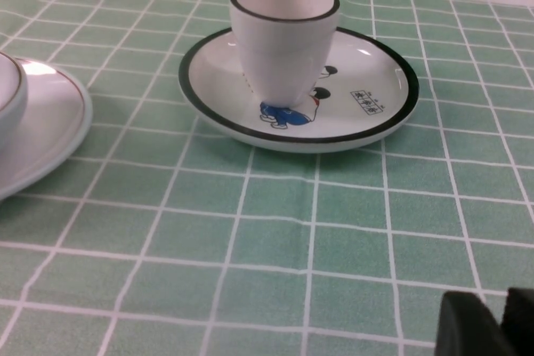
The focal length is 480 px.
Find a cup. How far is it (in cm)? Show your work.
Position in the image: (282, 28)
Edge pixels: (239, 53), (329, 53)
Apparent span = 329 - 239 = 90 px
Actual span ≈ 6.5 cm
Distance from the camera = focal length * actual span / apparent span = 480 * 6.5 / 90 = 34.7 cm
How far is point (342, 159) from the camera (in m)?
0.349
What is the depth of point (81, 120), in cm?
32.7
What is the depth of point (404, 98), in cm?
37.6
